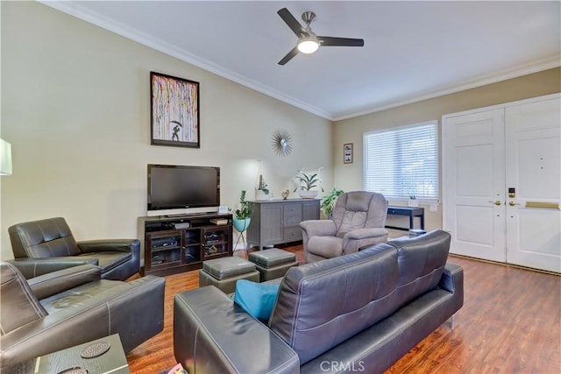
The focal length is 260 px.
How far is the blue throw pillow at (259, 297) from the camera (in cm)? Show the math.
Edges: (233, 294), (275, 302)
Real size ≈ 19.9 cm
Size in the image = sqrt((275 - 233)^2 + (302 - 294)^2) = 43 px
Depth = focal length * real size / size in the image = 260 * 19.9 / 43 = 120.3 cm
